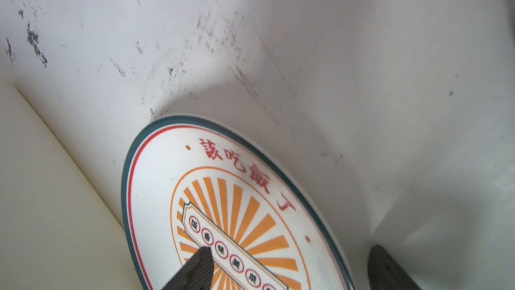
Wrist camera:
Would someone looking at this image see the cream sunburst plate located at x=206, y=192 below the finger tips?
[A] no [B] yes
A
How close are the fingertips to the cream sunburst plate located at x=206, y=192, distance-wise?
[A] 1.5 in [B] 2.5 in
B
